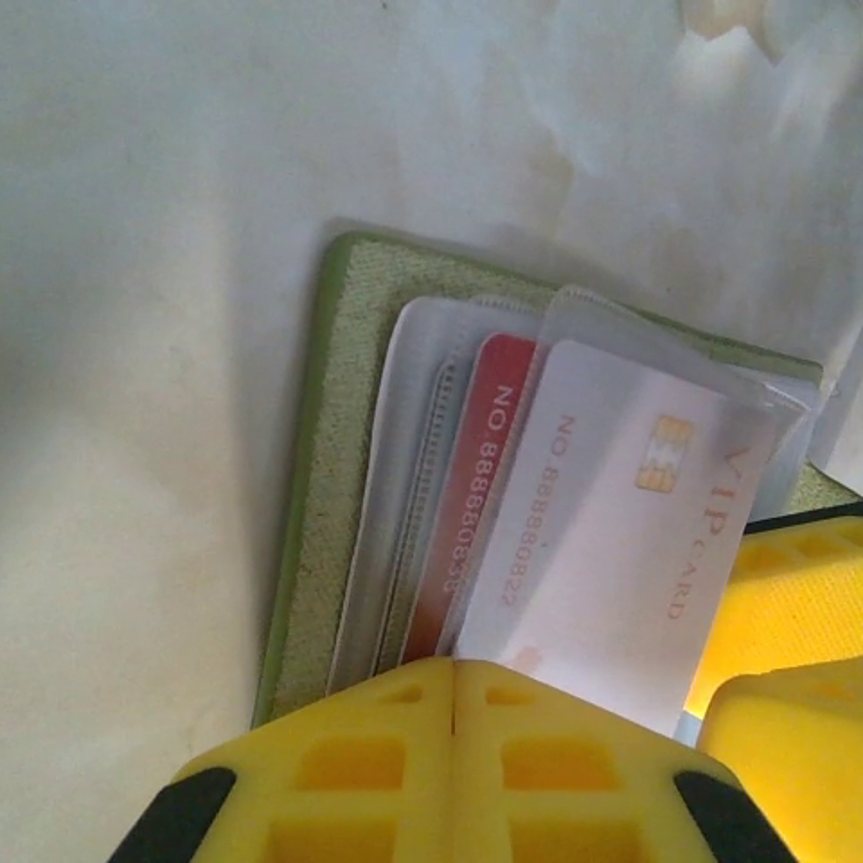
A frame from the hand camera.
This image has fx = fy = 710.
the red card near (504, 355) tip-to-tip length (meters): 0.042
